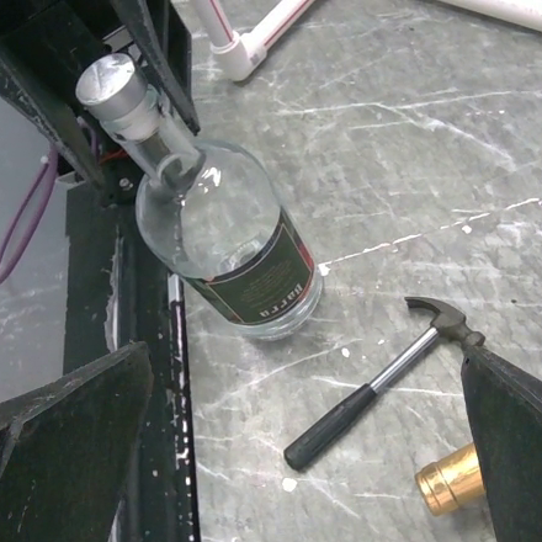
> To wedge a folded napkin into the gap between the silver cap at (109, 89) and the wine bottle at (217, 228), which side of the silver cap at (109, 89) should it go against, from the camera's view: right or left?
Right
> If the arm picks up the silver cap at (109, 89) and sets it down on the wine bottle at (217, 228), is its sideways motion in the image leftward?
No
